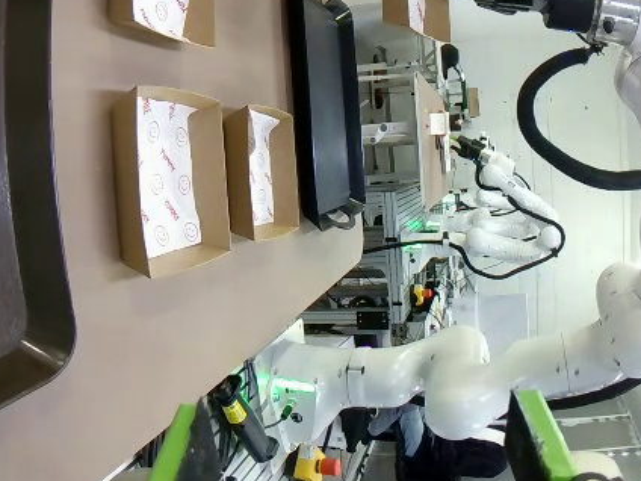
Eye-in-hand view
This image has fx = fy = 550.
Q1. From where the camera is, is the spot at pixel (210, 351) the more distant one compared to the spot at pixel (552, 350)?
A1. no

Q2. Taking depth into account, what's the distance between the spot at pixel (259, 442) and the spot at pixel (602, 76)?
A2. ~4.46 meters

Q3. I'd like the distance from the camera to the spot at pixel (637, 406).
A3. ~4.16 meters

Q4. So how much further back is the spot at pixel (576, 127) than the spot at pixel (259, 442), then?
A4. ~3.44 meters

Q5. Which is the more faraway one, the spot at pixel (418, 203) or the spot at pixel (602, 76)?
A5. the spot at pixel (602, 76)

